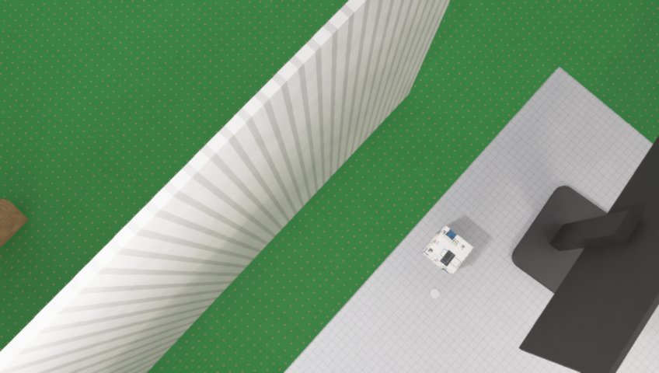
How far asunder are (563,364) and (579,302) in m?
0.14

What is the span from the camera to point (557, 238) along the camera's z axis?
1169 mm

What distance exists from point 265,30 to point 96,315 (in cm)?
152.2

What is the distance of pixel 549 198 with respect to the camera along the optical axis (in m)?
1.22

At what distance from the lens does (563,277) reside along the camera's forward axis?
1.18m

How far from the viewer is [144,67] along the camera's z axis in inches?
84.91

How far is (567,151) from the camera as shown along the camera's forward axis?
1.24 meters

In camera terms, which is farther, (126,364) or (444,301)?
(126,364)

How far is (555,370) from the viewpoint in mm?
1159

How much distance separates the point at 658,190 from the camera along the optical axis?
0.95 meters

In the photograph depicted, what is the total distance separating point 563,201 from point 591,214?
68 millimetres

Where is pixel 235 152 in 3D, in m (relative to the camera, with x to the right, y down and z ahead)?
(-0.157, -0.056, 0.891)

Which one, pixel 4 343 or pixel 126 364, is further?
pixel 4 343

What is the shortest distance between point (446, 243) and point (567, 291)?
9.83 inches

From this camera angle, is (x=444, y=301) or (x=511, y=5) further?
(x=511, y=5)

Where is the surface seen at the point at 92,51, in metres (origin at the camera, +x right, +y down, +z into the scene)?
(-0.955, -0.544, 2.167)

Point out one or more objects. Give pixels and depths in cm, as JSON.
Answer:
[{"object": "monitor", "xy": [599, 277], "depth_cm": 93.3}]

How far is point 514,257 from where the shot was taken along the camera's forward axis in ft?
3.90
